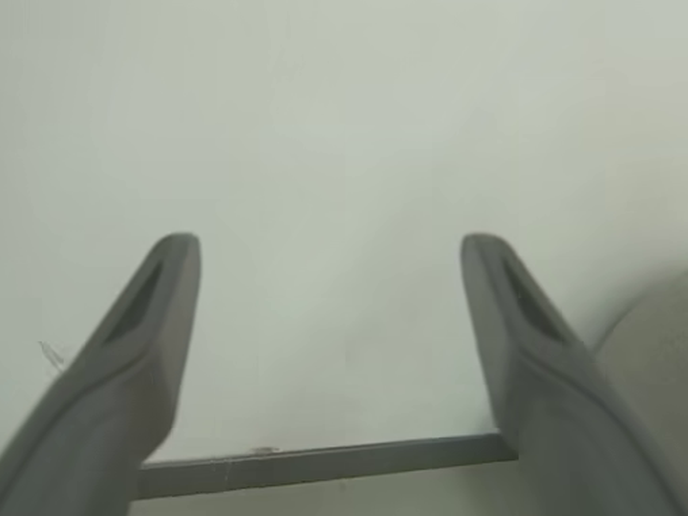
Measured from the camera, point (654,103) is 56 cm away.
From the lens, point (159,81) is about 43 cm away.
Given point (356,385) and point (637,507), the farther one from the lens is point (356,385).
The camera is separated from point (2,117) by 42 cm.
The distance of point (356,385) from point (637,507) is about 61 cm.
Point (662,71) appears at a camera distance of 54 cm.
Seen from the camera, point (432,100) lies at a depth of 50 cm.
